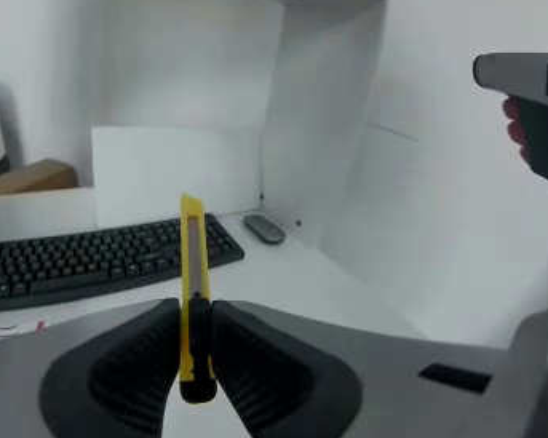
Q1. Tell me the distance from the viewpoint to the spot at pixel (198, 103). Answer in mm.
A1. 615 millimeters

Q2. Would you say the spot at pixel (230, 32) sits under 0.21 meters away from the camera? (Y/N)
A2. N

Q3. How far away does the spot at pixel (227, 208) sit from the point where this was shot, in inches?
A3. 22.1 inches

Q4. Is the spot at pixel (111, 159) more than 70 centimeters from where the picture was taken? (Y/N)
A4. N

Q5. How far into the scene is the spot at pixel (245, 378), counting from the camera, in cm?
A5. 8.9 centimeters

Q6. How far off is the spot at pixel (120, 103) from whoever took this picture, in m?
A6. 0.612 meters

